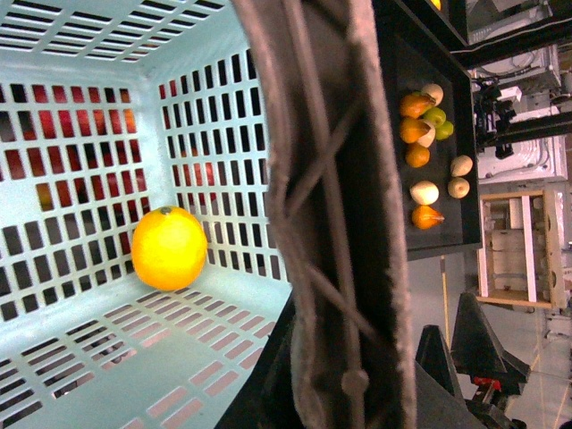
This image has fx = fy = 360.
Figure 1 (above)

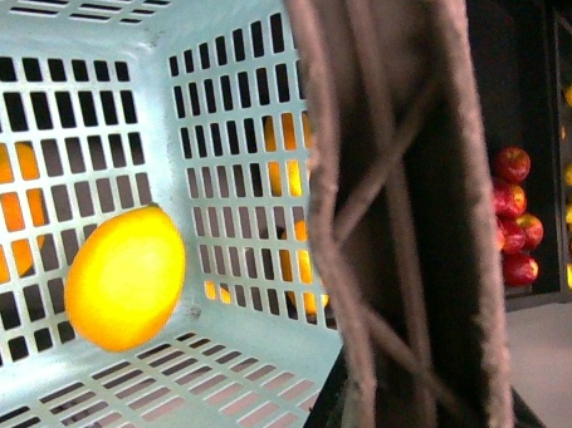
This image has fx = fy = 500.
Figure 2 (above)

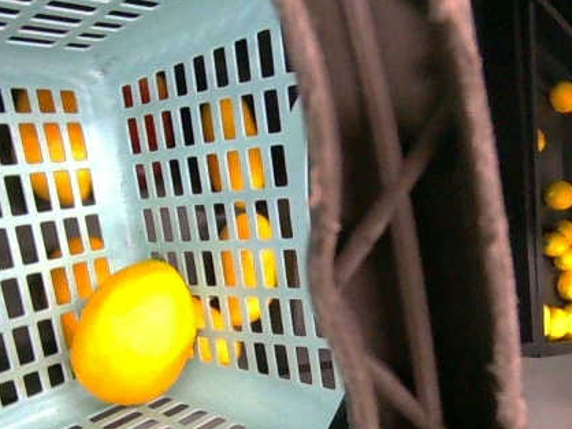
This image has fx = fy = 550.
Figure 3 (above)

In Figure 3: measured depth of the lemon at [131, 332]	29.1 centimeters
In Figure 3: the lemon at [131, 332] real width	6.4 centimeters
